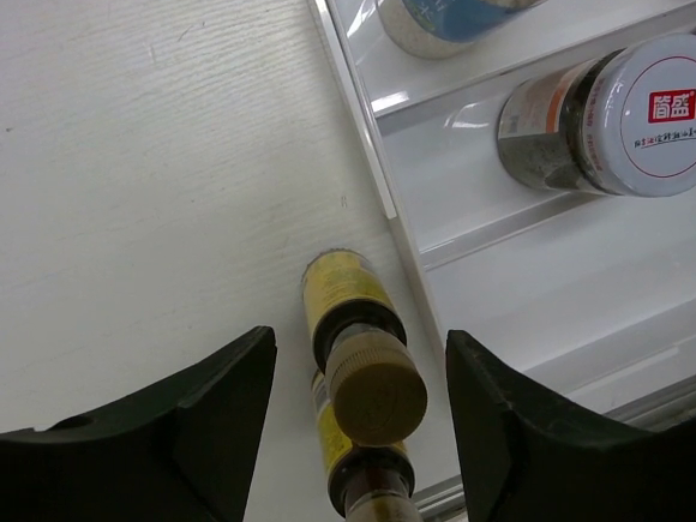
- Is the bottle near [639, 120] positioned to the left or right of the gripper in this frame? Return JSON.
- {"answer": "right"}
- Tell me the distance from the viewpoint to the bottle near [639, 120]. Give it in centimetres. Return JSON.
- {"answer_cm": 17.8}
